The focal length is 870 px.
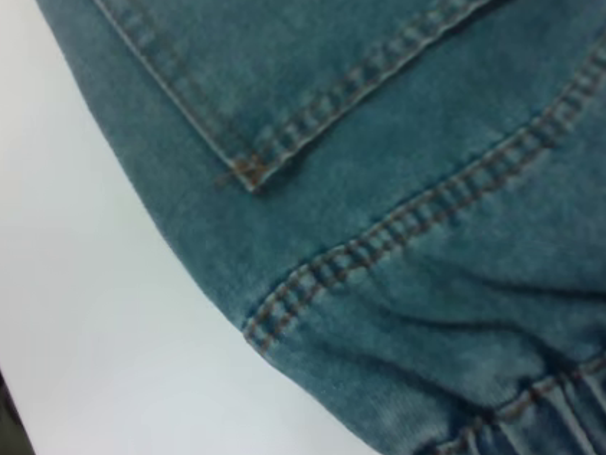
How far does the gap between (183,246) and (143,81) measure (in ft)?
0.187

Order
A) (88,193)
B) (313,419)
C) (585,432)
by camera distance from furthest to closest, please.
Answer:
(88,193) → (313,419) → (585,432)

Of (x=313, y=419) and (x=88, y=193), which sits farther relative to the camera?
(x=88, y=193)

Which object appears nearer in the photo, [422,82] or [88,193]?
[422,82]

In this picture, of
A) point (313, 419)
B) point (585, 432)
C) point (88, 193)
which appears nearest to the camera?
point (585, 432)

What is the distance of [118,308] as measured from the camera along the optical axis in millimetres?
277

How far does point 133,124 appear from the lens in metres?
0.282

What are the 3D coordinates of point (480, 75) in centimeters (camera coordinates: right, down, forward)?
(5.0, -4.3, 24.5)

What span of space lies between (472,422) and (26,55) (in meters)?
0.198

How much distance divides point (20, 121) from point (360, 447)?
0.531ft

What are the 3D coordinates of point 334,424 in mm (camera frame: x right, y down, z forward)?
(9, 55, 246)

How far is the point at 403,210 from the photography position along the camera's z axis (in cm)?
24.3

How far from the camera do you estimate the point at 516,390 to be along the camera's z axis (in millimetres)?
221

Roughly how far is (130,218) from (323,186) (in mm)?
69

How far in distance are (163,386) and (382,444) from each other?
7.3cm

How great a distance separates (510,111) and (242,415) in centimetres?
11.6

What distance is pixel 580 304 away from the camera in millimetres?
224

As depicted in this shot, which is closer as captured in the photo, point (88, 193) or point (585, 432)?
point (585, 432)

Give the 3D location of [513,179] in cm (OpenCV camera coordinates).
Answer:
(5.7, -1.3, 23.4)

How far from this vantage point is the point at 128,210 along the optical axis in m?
0.283

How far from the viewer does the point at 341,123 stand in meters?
0.255

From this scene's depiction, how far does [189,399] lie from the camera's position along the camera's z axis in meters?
0.263

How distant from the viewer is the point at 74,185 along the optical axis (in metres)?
0.292
